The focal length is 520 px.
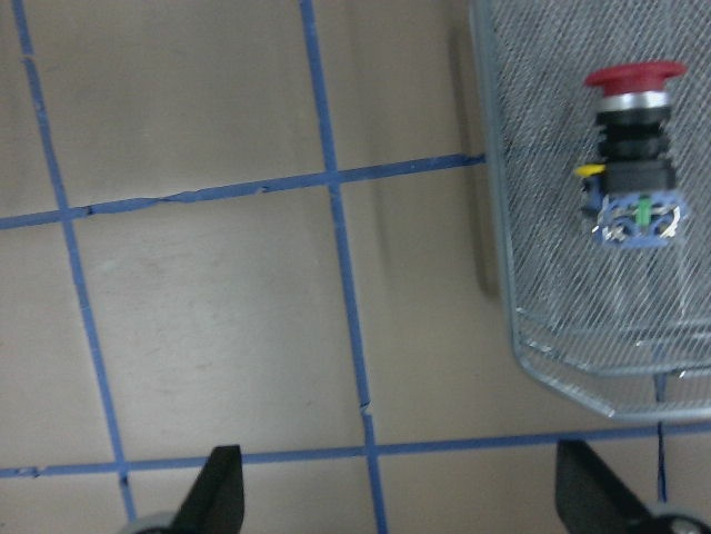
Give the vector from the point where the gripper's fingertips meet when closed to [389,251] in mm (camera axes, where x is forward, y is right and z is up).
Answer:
(262, 14, 70)

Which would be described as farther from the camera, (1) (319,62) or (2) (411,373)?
(2) (411,373)

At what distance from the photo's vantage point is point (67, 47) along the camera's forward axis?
0.422 meters

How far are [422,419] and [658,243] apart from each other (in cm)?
24.9

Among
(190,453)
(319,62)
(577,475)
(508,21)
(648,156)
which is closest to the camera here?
(577,475)

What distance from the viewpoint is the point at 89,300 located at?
0.461 metres

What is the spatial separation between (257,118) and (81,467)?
37.0cm

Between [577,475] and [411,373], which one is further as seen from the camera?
[411,373]

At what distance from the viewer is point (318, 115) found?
409 mm

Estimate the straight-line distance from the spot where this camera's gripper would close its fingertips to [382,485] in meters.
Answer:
0.331

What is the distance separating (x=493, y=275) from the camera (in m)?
0.416

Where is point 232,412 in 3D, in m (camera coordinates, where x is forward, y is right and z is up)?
(0.465, -0.112, -0.130)

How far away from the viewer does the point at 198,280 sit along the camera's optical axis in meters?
0.446

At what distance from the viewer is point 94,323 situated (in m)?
0.464

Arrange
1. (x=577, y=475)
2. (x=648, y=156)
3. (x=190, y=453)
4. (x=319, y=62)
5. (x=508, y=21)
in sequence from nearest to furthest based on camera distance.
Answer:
1. (x=577, y=475)
2. (x=648, y=156)
3. (x=508, y=21)
4. (x=319, y=62)
5. (x=190, y=453)

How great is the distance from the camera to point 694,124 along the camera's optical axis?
0.366 meters

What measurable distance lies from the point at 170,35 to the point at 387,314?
28.4 cm

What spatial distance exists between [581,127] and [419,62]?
5.06 inches

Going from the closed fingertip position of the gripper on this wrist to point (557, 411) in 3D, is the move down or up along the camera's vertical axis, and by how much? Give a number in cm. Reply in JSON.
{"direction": "down", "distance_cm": 6.2}

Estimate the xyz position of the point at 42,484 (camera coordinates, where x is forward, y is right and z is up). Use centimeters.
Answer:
(50.2, -30.8, -21.3)

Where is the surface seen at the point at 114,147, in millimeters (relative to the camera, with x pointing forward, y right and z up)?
(433, -204, 100)

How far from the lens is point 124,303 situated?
0.458 meters

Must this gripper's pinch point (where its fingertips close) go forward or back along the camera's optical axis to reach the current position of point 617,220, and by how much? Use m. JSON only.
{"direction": "forward", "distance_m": 0.109}

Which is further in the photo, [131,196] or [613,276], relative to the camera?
[131,196]

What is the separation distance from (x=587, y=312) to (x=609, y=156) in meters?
0.160

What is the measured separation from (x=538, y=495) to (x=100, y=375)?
0.405 m

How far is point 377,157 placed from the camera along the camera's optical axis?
1.343ft
